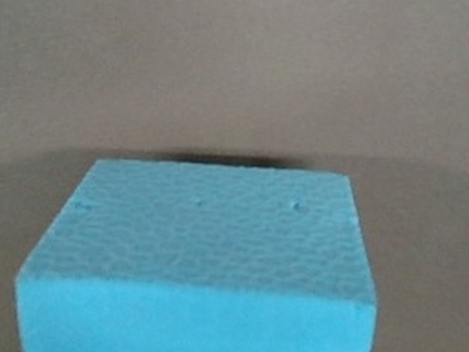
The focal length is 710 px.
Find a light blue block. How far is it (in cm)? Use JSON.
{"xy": [198, 299], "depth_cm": 11.5}
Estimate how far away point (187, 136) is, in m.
0.185
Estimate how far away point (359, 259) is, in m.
0.130
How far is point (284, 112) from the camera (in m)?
0.183
